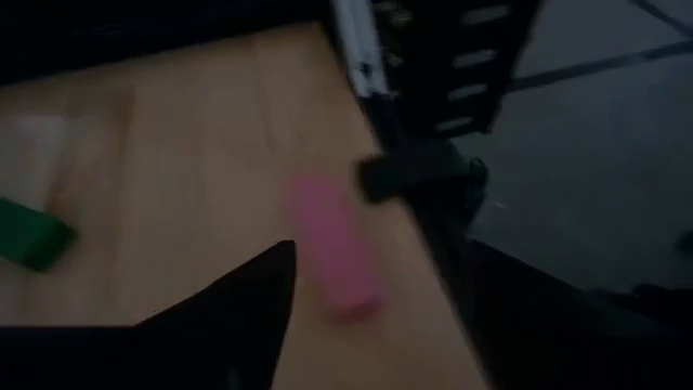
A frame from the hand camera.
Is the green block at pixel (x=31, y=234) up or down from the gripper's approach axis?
Down
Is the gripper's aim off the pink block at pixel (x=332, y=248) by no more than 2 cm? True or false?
False
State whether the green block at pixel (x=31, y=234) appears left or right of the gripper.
Left
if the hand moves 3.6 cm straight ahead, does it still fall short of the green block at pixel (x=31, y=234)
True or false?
True
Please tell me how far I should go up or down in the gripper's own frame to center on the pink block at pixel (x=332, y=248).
Down by 2.8 cm
